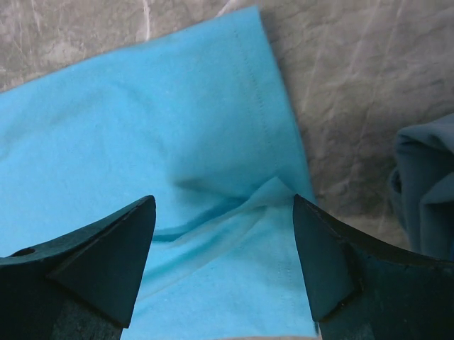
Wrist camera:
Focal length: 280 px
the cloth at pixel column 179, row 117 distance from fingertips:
54 millimeters
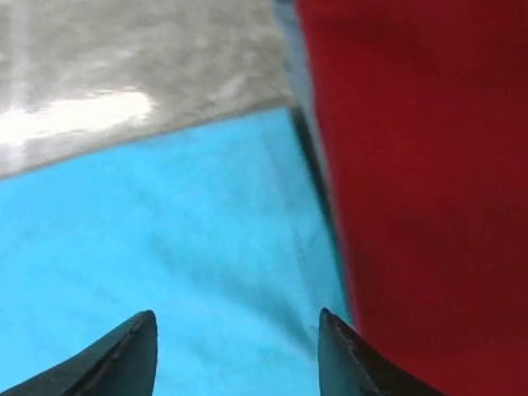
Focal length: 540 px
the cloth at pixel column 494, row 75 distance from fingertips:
101 millimeters
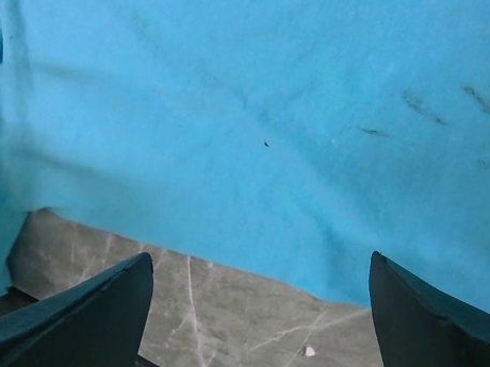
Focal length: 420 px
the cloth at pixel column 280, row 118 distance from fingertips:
98 millimeters
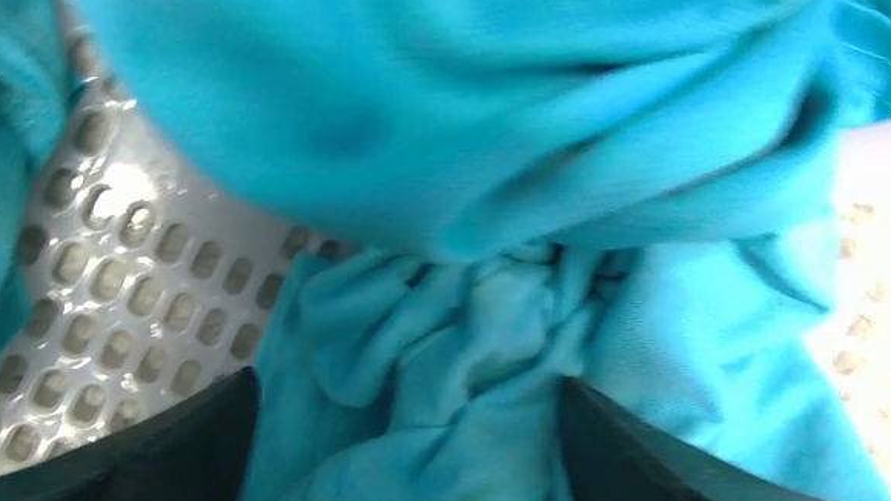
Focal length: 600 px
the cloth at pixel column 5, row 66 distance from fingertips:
112 millimeters
